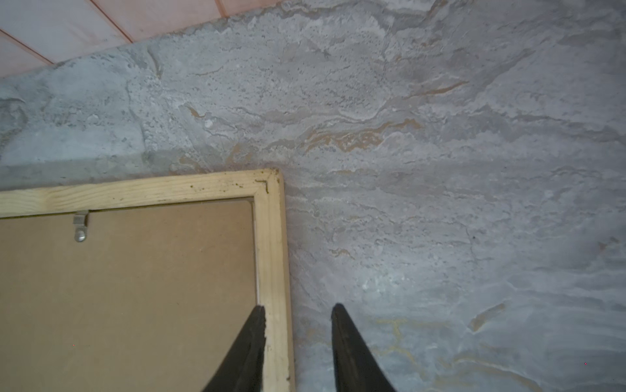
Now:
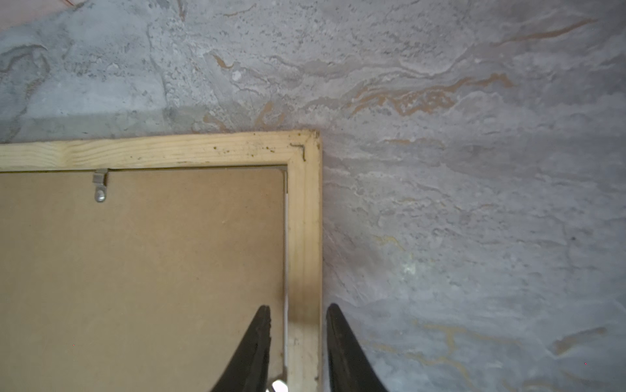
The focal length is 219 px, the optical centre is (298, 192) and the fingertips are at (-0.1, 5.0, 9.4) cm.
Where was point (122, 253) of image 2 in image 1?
[101, 288]
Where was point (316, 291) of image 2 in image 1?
[284, 303]
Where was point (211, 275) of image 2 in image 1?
[190, 299]
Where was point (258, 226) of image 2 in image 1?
[231, 250]
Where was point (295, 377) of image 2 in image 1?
[270, 381]
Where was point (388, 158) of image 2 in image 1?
[336, 185]
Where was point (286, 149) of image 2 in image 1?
[252, 184]
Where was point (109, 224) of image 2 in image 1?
[90, 262]
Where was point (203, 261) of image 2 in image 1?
[182, 288]
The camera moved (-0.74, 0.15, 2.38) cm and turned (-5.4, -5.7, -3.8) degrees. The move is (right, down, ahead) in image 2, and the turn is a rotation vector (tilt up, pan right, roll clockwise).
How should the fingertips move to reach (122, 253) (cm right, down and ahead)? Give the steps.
Same point in image 1: (101, 288)
Lens distortion: small
With the camera's turn undone = (101, 288) rotated by (5.4, 5.7, 3.8) degrees = (138, 247)
Shift in x = 138 − 122 = 16 px
Pixels from centre = 138 − 298 = -160 px
Depth = (focal length × move right − pixels from centre × move ahead) / shift = (219 × (-0.74) − (-160) × 2.38) / 16 = (-162.06 − (-380.8)) / 16 = 218.74 / 16 = 13.7 cm
Right of the camera ≈ -11.0 cm
Down from the camera ≈ 3.6 cm
Offset = (right, down, depth) − fingertips = (-11.0, 3.6, 13.7) − (-0.1, 5.0, 9.4) = (-10.9, -1.4, 4.3) cm
Between the fingers? no
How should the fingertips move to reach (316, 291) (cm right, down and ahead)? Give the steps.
Same point in image 1: (284, 303)
Lens distortion: small
With the camera's turn undone = (284, 303) rotated by (5.4, 5.7, 3.8) degrees = (300, 277)
Shift in x = 300 − 316 = -16 px
Pixels from centre = 300 − 298 = 2 px
Depth = (focal length × move right − pixels from centre × move ahead) / shift = (219 × (-0.74) − 2 × 2.38) / (-16) = (-162.06 − 4.76) / (-16) = -166.82 / (-16) = 10.4 cm
Right of the camera ≈ 0.9 cm
Down from the camera ≈ 4.4 cm
Offset = (right, down, depth) − fingertips = (0.9, 4.4, 10.4) − (-0.1, 5.0, 9.4) = (1.0, -0.6, 1.0) cm
Between the fingers? maybe
